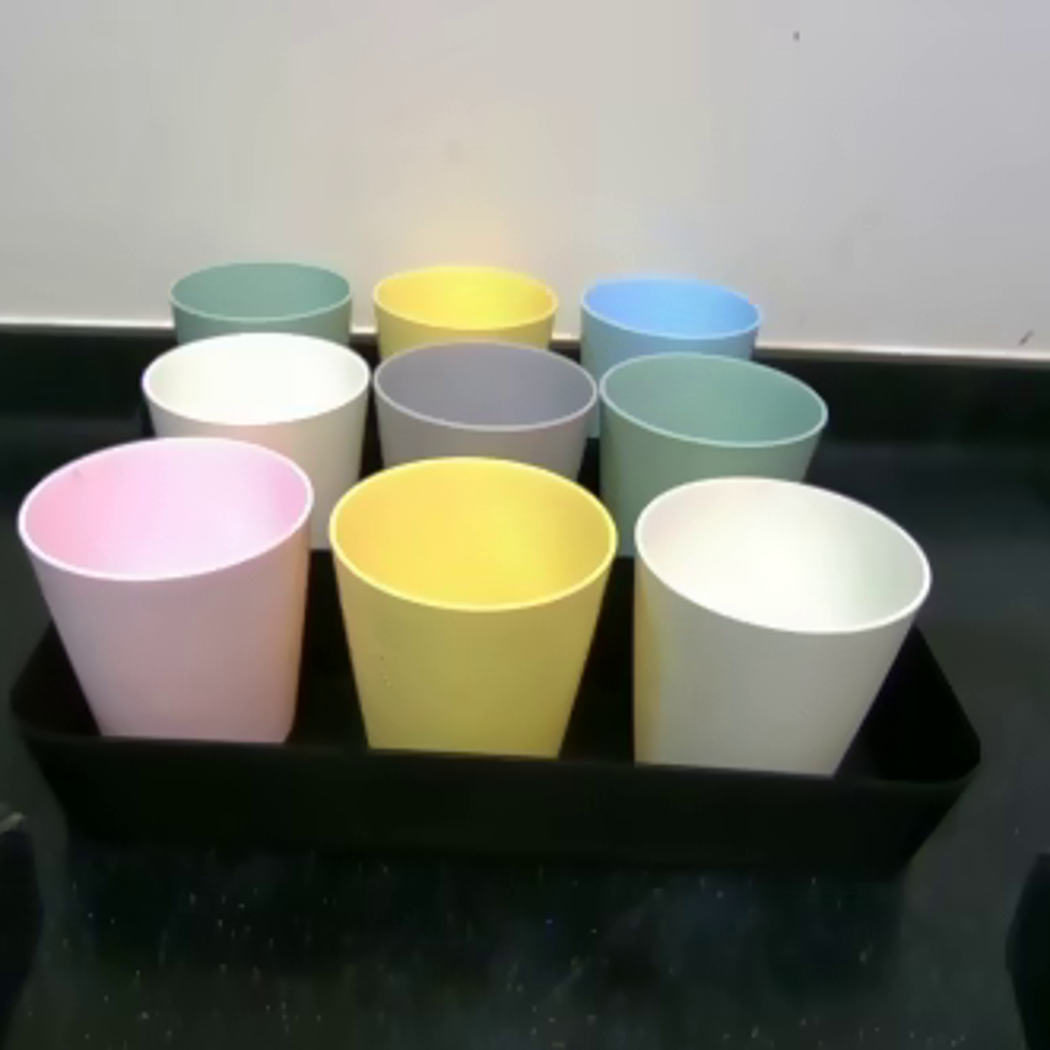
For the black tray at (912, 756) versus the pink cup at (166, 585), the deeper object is the black tray.
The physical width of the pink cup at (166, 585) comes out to 67 millimeters.
